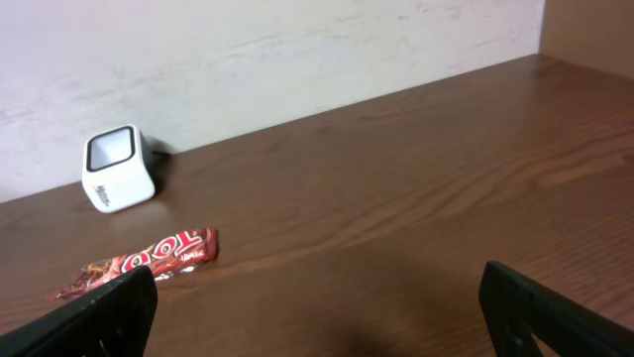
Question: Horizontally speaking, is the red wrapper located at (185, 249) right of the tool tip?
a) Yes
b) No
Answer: b) No

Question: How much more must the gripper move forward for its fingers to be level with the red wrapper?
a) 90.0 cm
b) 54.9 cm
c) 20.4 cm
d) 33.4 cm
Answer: c) 20.4 cm

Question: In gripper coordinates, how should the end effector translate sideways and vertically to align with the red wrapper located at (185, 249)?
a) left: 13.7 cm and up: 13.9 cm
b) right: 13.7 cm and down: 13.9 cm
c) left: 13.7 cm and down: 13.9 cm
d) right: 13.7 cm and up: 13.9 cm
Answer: c) left: 13.7 cm and down: 13.9 cm

